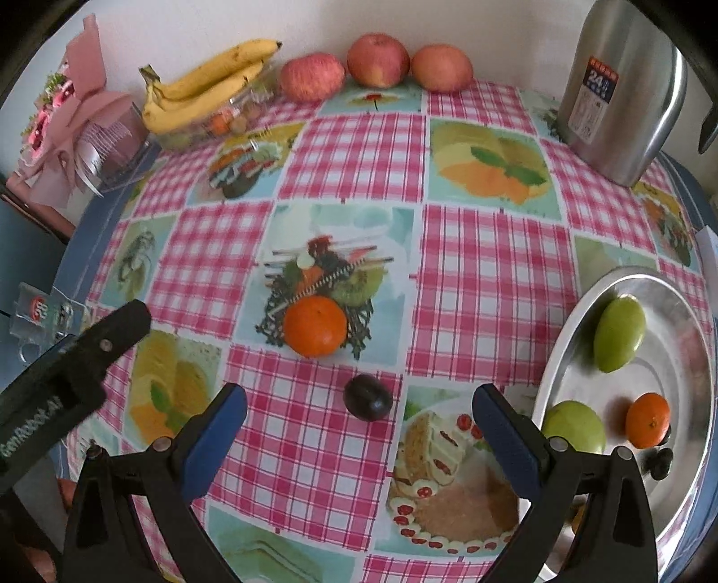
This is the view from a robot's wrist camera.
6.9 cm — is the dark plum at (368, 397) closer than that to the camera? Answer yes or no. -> no
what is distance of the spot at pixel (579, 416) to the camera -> 10.2 cm
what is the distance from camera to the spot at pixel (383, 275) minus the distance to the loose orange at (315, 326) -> 3.2 cm
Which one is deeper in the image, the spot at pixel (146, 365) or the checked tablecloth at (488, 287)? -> the spot at pixel (146, 365)
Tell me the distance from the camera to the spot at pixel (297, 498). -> 14.3 cm
